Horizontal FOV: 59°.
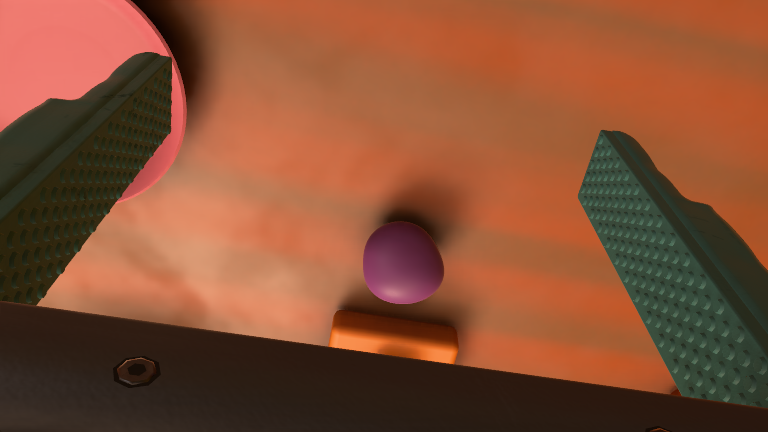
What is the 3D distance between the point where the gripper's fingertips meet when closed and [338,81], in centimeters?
7.7

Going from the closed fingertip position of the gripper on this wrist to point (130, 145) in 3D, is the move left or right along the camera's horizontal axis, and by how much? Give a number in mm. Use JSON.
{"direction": "left", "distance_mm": 64}

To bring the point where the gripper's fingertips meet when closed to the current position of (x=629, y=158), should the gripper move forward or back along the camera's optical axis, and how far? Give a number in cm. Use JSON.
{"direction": "back", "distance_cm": 2.0}

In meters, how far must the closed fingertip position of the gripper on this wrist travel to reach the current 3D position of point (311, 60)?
0.080

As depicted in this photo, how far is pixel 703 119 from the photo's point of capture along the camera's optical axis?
282 millimetres

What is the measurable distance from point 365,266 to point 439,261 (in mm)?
32

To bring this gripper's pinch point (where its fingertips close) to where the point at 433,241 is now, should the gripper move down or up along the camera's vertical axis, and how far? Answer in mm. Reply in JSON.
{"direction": "down", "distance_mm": 37}

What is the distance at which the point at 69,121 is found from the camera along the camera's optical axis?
0.144m

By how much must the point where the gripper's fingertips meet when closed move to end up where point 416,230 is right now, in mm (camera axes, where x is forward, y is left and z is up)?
(85, -14, -33)

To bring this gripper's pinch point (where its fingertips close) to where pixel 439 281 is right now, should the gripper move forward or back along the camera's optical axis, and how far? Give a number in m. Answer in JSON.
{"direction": "forward", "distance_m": 0.083}

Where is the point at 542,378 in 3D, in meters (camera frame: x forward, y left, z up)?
(0.082, -0.019, -0.020)

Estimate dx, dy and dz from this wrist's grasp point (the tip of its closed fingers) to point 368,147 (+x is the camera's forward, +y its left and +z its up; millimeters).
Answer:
(83, 7, 3)

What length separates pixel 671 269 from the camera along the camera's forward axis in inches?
5.91

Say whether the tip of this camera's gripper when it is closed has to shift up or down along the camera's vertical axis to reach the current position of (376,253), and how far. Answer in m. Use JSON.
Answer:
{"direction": "down", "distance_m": 0.042}

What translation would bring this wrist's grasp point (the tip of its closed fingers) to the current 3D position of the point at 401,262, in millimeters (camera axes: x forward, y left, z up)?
(76, -7, -46)

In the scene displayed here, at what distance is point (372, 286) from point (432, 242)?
32 mm

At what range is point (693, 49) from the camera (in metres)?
0.267

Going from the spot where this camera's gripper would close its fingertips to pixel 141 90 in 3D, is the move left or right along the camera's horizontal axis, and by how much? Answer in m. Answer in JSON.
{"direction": "left", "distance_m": 0.062}

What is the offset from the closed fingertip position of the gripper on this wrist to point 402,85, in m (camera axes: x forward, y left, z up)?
(0.069, -0.007, 0.027)

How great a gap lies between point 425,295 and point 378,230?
35mm
